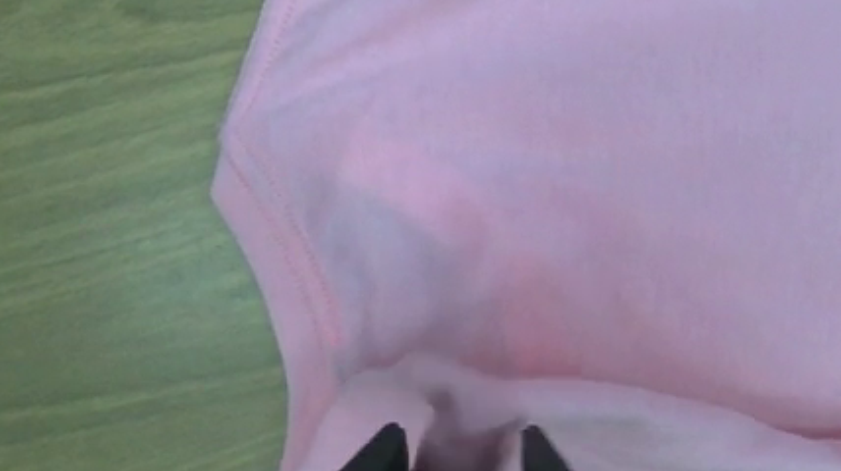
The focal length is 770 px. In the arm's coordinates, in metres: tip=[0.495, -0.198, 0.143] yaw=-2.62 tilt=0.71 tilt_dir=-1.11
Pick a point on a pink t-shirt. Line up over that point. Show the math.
Pink t-shirt: at (694, 167)
Spot straight below the gripper: (456, 339)
Gap right in the picture ≈ 0.080 m
Gap up in the picture ≈ 0.058 m
Picture right, in the arm's axes = (cos(yaw), sin(yaw)) = (cos(-2.62), sin(-2.62)) = (-0.867, -0.498)
Picture up, in the arm's axes = (-sin(yaw), cos(yaw)) = (0.498, -0.867)
Move = gap right · picture right + gap up · picture up = 0.080 · (-0.867, -0.498) + 0.058 · (0.498, -0.867) = (-0.040, -0.090) m
Goal = tip + move = (0.495, -0.198) + (-0.040, -0.090) = (0.455, -0.288) m
Length of the move = √((-0.040)² + (-0.090)²) = 0.098 m
Lined up to begin with (within 0.02 m)? 0.098 ≥ 0.02, so no
